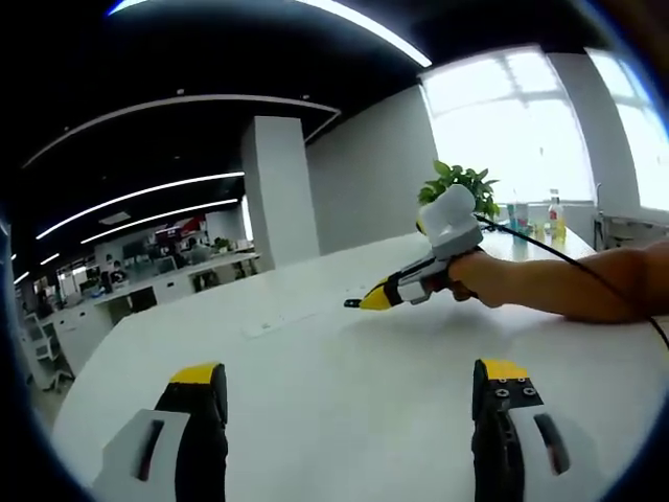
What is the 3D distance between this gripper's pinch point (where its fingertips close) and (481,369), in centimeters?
8.0

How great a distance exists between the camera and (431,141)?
2107 millimetres

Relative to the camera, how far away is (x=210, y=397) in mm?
66

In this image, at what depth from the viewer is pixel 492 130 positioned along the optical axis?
159.3 cm

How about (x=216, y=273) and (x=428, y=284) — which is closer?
(x=428, y=284)

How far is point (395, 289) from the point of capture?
10.69 inches

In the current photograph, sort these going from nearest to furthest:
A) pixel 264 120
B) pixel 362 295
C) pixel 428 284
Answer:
pixel 428 284 → pixel 362 295 → pixel 264 120

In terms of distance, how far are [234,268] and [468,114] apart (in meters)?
4.739

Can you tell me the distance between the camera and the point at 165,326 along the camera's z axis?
0.408 meters

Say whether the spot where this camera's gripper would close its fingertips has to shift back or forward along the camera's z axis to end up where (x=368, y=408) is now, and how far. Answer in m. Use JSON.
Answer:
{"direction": "forward", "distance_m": 0.039}

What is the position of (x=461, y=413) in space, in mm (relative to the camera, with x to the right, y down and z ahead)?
(94, 120, 130)

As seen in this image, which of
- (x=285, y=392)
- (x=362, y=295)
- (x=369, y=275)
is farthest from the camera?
(x=369, y=275)

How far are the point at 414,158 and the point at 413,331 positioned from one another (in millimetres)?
2551

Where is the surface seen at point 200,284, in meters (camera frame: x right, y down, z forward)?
(-2.969, 0.430, 3.826)

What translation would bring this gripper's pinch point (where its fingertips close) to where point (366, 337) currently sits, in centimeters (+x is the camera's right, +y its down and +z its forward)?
(3.2, 5.0, 16.7)

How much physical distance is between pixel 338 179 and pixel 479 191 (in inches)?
113.37

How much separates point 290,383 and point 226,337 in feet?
0.652

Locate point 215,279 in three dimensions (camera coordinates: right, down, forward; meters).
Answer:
(-2.653, 0.324, 3.992)

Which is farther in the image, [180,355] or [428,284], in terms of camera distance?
[180,355]

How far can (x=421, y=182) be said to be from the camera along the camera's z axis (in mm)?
2357

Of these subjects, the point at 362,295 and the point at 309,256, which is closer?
the point at 362,295

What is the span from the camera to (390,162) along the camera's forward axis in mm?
2588

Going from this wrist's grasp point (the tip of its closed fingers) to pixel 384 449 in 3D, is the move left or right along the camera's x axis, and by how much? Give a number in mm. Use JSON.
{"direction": "right", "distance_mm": 31}

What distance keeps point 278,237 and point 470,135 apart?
254.8cm

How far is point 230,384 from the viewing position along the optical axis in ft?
0.690

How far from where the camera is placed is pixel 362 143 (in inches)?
110.62

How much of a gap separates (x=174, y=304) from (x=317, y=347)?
0.659 m
